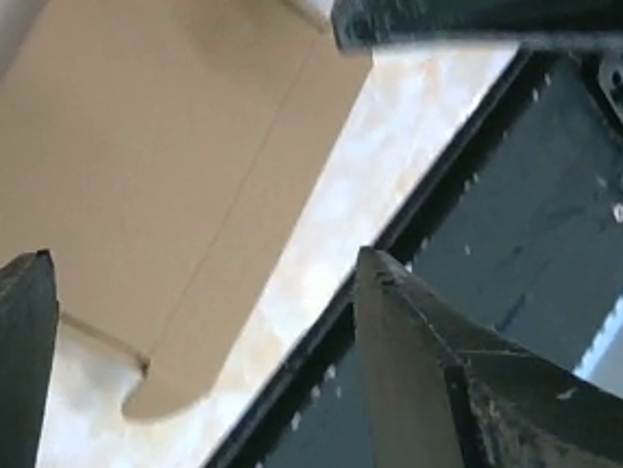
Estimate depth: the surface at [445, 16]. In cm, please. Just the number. 22.4
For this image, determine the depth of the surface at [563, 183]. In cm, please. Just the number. 40.5
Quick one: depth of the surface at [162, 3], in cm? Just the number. 25.0
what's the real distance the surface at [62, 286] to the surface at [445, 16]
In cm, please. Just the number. 13.1
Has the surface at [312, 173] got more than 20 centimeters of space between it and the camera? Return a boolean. true
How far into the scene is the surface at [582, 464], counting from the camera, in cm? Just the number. 6.4
